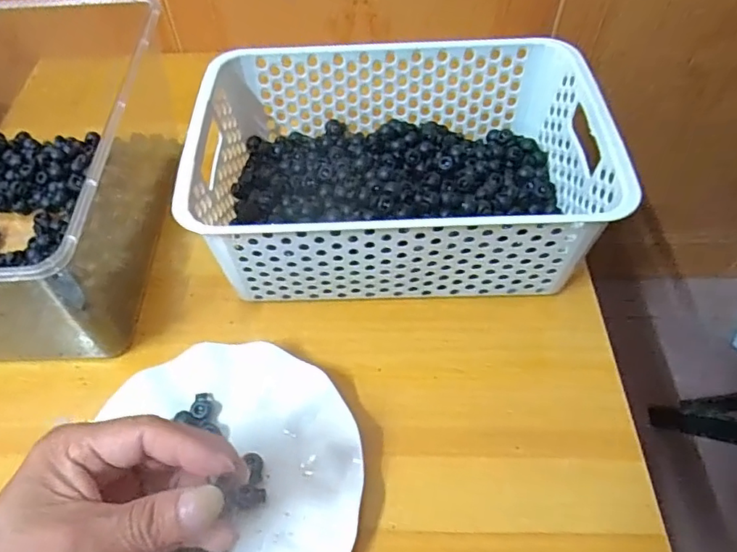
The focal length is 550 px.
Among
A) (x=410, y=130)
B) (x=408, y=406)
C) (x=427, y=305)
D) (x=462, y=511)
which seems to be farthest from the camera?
(x=410, y=130)

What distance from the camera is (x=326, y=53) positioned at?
471mm

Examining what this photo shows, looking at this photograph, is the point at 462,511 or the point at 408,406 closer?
the point at 462,511

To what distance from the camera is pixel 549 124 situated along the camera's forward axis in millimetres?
489

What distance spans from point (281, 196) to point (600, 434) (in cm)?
30.0

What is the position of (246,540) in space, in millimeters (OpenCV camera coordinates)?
(-77, 169, 344)

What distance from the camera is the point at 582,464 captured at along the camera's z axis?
364 millimetres

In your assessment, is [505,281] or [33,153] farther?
[33,153]

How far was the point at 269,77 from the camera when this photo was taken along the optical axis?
0.483 metres

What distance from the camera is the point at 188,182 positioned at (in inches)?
14.75

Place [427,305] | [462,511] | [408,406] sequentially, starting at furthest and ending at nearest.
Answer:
[427,305]
[408,406]
[462,511]

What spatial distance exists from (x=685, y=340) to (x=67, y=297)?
1.021 metres

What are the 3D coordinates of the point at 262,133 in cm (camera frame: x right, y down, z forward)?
(-10.2, -13.7, 52.2)

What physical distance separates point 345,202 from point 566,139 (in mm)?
192

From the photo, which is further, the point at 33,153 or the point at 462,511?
the point at 33,153

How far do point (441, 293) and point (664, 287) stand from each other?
782 mm

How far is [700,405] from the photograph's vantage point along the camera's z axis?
84.9 centimetres

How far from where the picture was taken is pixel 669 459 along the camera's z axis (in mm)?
852

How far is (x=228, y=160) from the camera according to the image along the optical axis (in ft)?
1.543

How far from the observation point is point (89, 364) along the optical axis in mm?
420

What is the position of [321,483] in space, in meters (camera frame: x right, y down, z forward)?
(-0.031, 0.136, 0.356)

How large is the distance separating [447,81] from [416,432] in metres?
0.305

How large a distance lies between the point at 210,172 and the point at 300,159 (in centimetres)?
9.3
